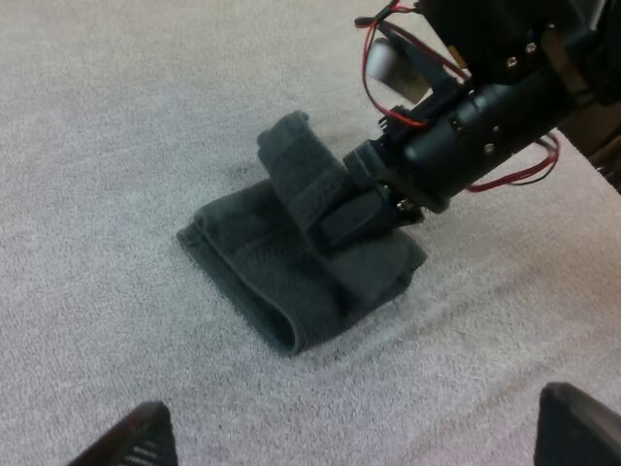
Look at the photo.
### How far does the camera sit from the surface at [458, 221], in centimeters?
I'd say 52 centimeters.

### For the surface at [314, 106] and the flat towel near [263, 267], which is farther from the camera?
The surface at [314, 106] is further away.

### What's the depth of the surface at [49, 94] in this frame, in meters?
Close to 0.46 meters.

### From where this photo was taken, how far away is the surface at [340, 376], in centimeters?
Depth: 41 centimeters.

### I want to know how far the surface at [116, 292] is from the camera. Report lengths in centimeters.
Around 39 centimeters.

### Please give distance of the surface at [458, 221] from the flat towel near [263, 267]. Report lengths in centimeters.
roughly 19 centimeters

